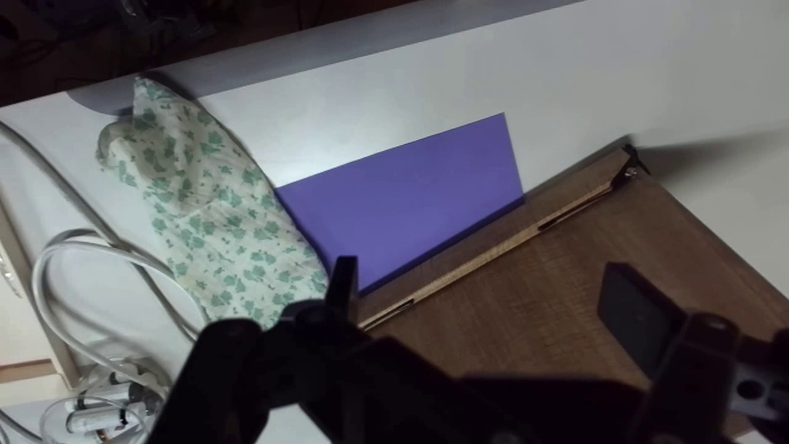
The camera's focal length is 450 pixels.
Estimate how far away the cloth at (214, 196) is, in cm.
50.6
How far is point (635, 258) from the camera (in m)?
0.42
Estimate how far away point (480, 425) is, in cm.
7.2
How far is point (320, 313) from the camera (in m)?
0.12
